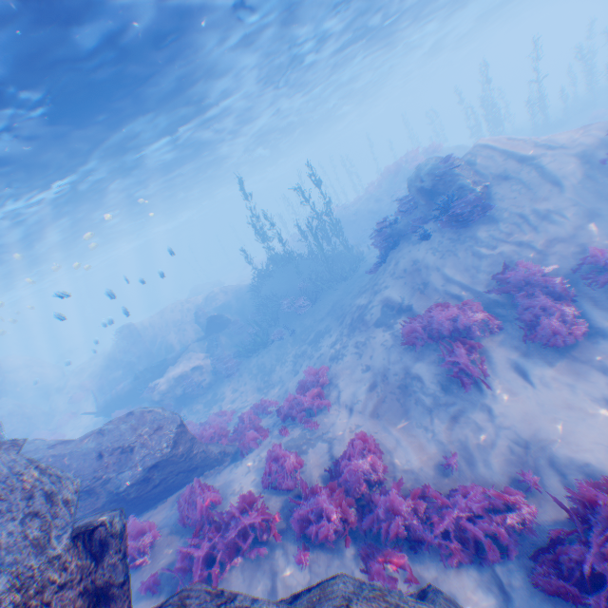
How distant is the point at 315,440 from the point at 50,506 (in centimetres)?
607

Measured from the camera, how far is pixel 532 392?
7.08 metres

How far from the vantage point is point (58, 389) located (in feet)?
95.5

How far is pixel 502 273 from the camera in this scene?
30.9 ft

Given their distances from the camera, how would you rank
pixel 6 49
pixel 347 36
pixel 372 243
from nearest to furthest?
pixel 6 49 < pixel 372 243 < pixel 347 36

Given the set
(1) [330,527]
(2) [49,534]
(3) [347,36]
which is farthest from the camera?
(3) [347,36]

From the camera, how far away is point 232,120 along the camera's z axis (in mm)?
21812

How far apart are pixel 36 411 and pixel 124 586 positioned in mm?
27464

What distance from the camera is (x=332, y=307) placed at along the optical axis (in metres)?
17.5

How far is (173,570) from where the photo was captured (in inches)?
230

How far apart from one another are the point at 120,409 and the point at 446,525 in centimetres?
2094

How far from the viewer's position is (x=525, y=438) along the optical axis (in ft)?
21.3

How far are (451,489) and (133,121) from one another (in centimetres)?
1875

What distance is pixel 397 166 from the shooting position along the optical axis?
2528 cm

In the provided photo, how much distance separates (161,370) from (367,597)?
20.2 metres

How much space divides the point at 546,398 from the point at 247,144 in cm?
3268

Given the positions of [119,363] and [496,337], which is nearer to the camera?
[496,337]

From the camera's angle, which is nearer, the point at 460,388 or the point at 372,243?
the point at 460,388

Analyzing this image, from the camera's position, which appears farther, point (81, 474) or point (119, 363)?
point (119, 363)

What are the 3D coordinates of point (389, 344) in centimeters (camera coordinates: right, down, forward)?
(290, 138, 1036)

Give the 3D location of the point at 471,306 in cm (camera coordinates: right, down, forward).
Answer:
(505, 7, 916)

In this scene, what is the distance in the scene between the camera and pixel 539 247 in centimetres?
931

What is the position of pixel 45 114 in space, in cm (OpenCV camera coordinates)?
(-923, -676, 1084)
